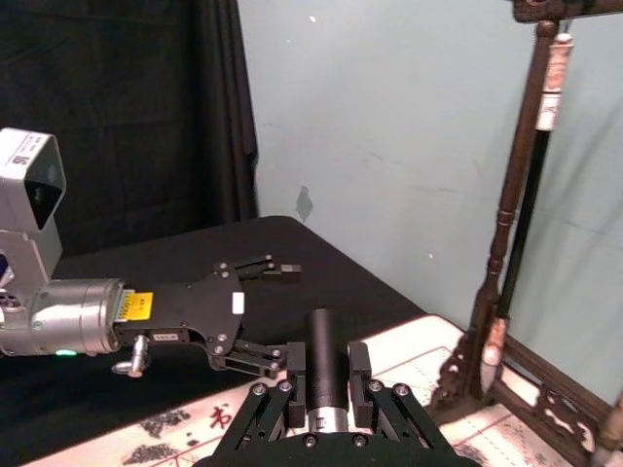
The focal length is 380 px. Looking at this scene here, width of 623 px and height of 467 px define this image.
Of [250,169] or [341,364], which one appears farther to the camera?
[250,169]

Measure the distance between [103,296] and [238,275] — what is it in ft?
0.33

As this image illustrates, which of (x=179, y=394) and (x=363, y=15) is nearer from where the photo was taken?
(x=179, y=394)

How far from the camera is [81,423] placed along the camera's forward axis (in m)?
0.35

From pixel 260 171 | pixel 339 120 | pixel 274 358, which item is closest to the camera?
pixel 274 358

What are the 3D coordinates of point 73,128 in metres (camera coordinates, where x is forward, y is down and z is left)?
(0.744, -0.206, 0.462)

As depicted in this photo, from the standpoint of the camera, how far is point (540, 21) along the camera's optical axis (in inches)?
8.58

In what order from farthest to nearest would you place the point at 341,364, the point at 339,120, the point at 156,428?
the point at 339,120 > the point at 156,428 > the point at 341,364

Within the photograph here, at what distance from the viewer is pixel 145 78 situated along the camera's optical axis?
795mm

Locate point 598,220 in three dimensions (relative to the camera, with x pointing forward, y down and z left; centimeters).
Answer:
(30.3, -1.1, -23.1)

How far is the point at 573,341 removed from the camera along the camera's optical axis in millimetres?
339

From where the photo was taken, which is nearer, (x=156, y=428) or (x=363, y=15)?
(x=156, y=428)

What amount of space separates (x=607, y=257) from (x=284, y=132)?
0.57m

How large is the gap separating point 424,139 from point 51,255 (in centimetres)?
38.0

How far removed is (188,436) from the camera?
0.34m

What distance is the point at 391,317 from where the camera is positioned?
475mm

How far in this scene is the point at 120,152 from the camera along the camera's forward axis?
810 mm

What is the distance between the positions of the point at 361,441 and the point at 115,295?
245 mm

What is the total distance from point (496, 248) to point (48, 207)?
0.29m

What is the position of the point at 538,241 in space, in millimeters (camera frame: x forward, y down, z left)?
(349, 7, -211)

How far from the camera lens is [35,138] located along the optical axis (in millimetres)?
196

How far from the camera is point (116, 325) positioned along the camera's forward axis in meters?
0.28

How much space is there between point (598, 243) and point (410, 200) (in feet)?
0.69
